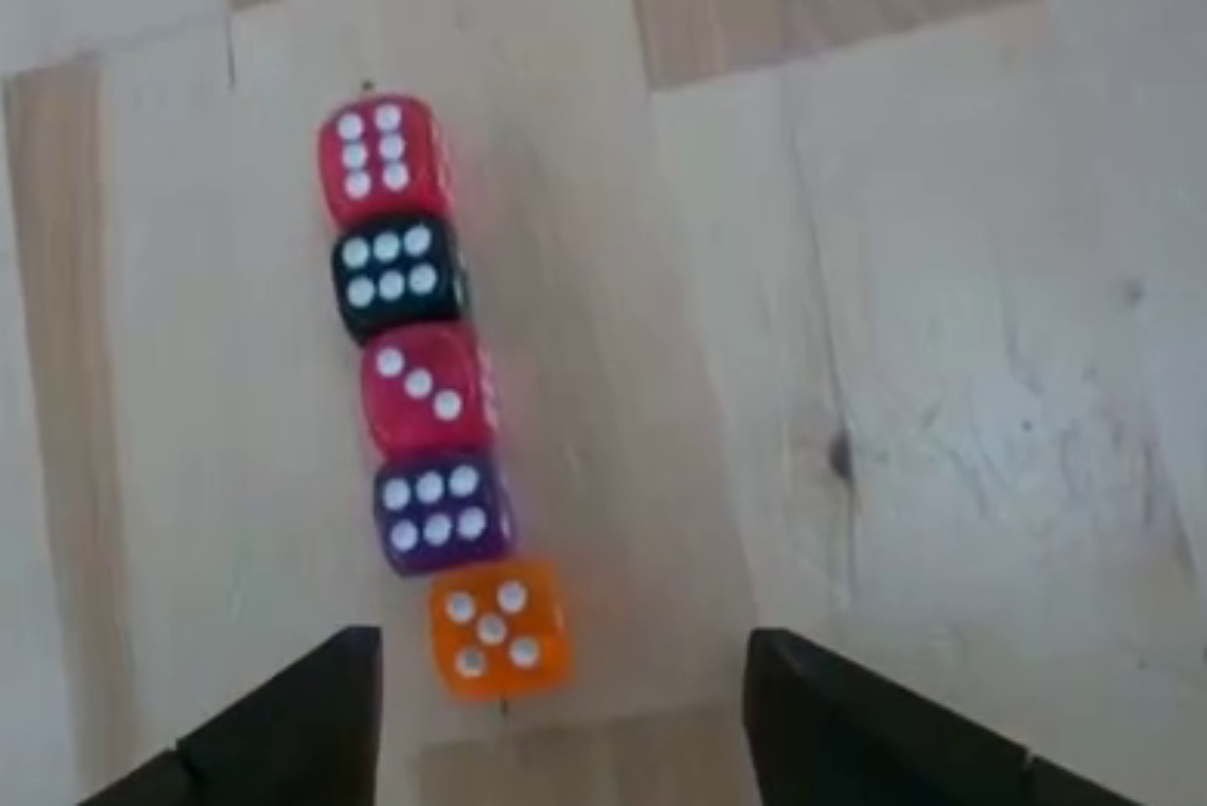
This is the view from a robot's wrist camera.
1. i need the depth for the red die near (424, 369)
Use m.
0.113 metres.
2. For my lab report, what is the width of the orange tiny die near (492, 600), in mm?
14 millimetres.
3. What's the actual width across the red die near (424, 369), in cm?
1.5 centimetres.
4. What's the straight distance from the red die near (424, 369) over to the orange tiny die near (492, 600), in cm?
2.7 centimetres.
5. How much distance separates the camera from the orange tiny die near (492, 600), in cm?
11.0 centimetres.
